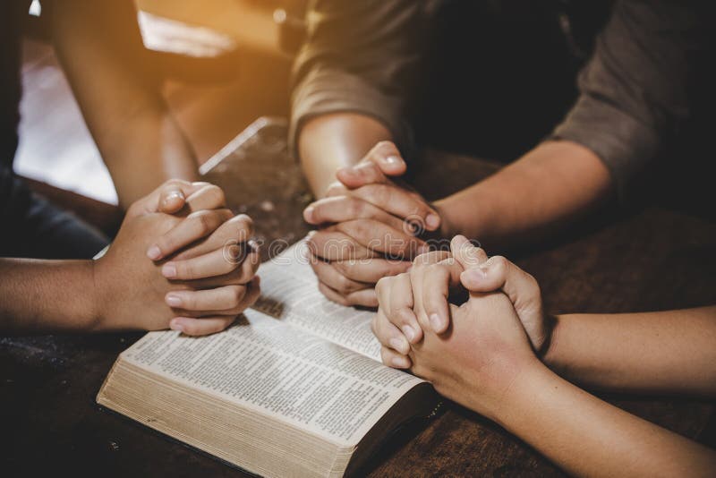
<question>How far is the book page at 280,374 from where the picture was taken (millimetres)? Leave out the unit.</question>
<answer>527</answer>
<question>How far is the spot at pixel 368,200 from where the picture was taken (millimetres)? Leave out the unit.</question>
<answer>641</answer>
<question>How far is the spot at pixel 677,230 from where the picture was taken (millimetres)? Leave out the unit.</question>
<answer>724</answer>
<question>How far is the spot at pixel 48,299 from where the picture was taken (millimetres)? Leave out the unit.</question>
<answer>569</answer>
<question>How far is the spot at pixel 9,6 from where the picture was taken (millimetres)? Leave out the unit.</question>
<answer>699</answer>
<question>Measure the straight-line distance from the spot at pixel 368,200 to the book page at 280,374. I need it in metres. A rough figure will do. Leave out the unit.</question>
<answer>0.18</answer>
